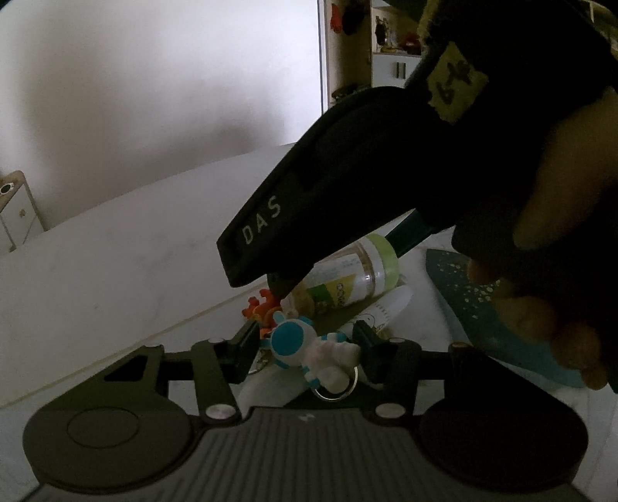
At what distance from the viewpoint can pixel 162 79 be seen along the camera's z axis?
0.744 meters

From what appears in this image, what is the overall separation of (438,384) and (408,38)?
8.902ft

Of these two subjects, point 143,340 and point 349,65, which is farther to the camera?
point 349,65

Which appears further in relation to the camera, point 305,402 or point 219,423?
point 305,402

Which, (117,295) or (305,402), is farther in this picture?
(117,295)

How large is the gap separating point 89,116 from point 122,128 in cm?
14.1

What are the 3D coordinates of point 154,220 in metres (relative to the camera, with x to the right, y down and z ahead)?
(-0.179, -0.049, 0.294)

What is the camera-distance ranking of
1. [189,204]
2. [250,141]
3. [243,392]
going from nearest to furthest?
[243,392] → [189,204] → [250,141]

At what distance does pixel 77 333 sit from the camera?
164 mm

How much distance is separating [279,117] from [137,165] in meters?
0.616

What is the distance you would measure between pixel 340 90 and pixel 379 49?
72.6 centimetres

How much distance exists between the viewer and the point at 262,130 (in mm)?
1088

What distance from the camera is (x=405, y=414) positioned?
0.192 ft

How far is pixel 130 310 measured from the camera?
189mm

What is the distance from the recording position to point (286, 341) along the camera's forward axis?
130 mm

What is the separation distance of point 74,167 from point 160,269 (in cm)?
80.7

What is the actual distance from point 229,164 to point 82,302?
32.8 cm

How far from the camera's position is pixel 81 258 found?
23.2cm

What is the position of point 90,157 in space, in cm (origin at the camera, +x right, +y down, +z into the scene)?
(-71.8, -34.8, 68.1)

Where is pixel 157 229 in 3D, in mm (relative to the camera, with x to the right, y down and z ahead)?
(-166, -36, 279)

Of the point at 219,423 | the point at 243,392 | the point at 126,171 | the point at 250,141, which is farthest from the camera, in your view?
the point at 250,141

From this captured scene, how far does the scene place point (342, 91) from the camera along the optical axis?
2.566 metres

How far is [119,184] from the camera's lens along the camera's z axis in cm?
82.5
